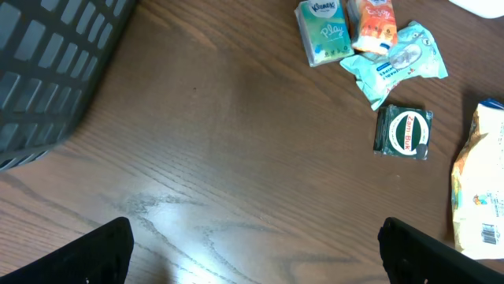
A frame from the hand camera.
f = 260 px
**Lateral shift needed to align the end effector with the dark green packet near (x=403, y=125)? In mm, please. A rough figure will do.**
190 to the right

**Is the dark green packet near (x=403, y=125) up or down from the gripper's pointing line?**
down

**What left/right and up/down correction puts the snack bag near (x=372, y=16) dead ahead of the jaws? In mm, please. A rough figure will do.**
134 to the right, then 74 up

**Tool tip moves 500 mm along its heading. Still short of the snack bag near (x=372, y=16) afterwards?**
no

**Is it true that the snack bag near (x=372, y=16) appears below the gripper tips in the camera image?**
no

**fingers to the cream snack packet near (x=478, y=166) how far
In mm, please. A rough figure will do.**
389

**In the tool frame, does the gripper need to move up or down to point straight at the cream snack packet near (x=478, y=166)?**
down

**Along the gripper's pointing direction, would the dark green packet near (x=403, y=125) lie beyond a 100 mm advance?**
yes

